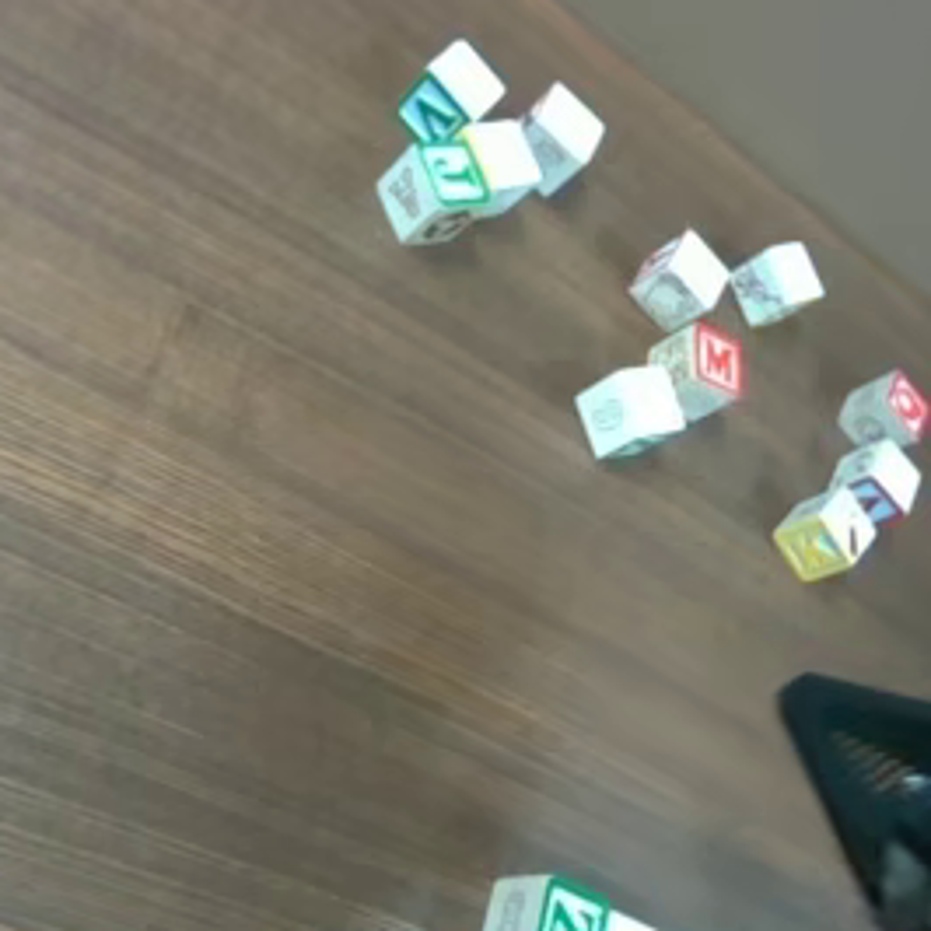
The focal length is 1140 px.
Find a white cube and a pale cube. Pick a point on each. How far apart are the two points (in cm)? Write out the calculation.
White cube: pixel (677, 285), depth ≈ 52.0 cm
Pale cube: pixel (631, 407), depth ≈ 47.6 cm
Difference in the image plane ≈ 7.1 cm
Depth difference = 52.0 − 47.6 = 4.4 cm
Distance = √(difference in the image plane² + depth difference²) = √(7.1² + 4.4²) = 8.4 cm
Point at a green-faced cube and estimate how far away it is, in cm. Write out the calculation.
Pixel: (453, 96)
Opposite edges: (411, 134), (485, 60)
Size in pixels = √((485 − 411)² + (134 − 60)²) = 105 px
Real size ≈ 4.3 cm
Distance = focal length × real size / size in pixels = 1140 × 4.3 / 105 = 46.7 cm
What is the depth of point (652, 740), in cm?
46.9
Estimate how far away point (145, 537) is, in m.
0.375
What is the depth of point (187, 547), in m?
0.382
